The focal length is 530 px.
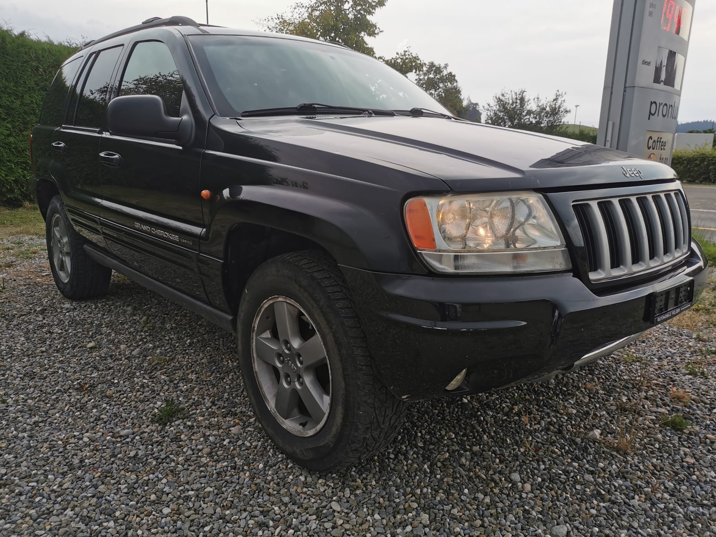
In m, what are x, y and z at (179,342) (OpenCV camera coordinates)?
(-1.18, 0.50, 3.55)

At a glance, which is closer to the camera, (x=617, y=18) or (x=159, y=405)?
(x=159, y=405)

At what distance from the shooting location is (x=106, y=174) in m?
3.23

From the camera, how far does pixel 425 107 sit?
324 cm

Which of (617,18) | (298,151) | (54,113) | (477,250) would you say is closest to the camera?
(477,250)

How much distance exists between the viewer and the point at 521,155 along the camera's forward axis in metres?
1.96

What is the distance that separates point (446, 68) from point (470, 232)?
47224 mm

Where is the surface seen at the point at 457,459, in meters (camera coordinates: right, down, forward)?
(0.42, 0.81, 2.26)

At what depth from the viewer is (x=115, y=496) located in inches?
80.5

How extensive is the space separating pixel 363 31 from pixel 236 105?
78.2 ft

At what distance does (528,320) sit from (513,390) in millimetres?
1334

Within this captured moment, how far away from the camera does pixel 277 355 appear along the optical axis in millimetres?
2234

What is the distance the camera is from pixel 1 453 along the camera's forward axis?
2.32m

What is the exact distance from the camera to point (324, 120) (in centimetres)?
245

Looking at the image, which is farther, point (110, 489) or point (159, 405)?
point (159, 405)

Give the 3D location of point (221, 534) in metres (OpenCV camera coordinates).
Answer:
(-0.48, 0.93, 1.87)

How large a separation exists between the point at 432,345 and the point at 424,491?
0.75m

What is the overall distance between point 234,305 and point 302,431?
0.68 meters

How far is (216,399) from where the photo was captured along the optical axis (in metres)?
2.80

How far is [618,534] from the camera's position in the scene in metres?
1.85

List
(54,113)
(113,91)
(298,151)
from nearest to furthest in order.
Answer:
1. (298,151)
2. (113,91)
3. (54,113)

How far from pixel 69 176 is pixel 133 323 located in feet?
3.74

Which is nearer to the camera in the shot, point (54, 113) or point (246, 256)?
point (246, 256)
